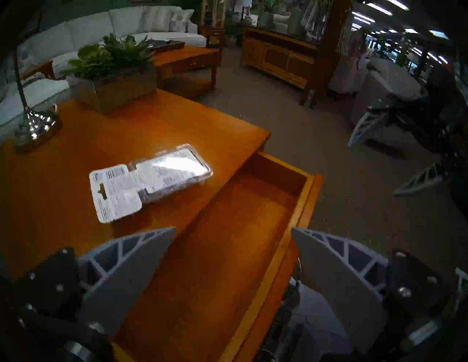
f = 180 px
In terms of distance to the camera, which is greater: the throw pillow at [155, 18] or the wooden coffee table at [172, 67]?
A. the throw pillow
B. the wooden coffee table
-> A
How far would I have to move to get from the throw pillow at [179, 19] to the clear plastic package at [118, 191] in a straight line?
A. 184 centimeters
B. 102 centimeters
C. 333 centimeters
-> C
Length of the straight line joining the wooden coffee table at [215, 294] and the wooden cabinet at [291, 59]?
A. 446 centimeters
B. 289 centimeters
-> B
